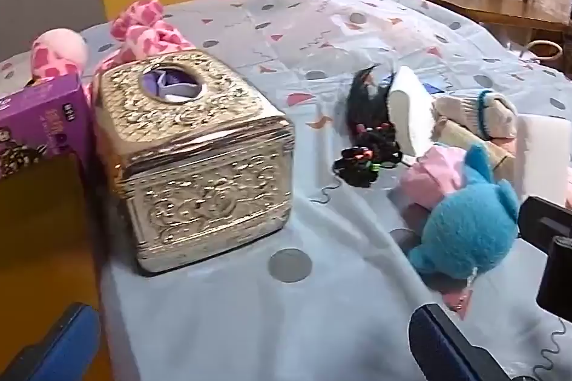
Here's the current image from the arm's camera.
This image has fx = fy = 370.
need distance the gold tissue box @ (x=201, y=170) to the blue plush @ (x=473, y=228)
Give it in mm. Reply in plain English.
Answer: The segment joining the gold tissue box @ (x=201, y=170) and the blue plush @ (x=473, y=228) has a length of 172 mm.
Is the white foam block @ (x=544, y=141) nearer the camera than the blue plush @ (x=473, y=228), or is it the reverse? Reply in plain English.
Answer: Looking at the white foam block @ (x=544, y=141) and the blue plush @ (x=473, y=228), what sits nearer the lens is the blue plush.
I'm wondering whether the gold tissue box @ (x=201, y=170) is less wide than 200 mm.
Answer: yes
